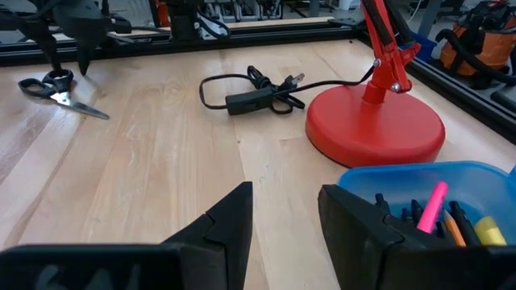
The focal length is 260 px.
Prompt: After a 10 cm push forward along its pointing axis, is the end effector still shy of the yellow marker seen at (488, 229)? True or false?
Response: False.

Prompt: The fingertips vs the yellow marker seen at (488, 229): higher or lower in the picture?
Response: Higher.

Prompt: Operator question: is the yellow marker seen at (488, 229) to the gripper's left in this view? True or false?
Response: False.

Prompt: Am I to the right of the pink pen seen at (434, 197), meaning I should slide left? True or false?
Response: False.

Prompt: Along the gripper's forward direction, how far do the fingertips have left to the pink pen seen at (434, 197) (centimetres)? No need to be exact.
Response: 8 cm.

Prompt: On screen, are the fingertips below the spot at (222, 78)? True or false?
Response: True.

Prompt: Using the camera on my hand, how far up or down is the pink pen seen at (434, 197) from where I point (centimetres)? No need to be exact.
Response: Down 6 cm.

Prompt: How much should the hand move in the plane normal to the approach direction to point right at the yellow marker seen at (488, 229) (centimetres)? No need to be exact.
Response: Right 16 cm, down 7 cm.

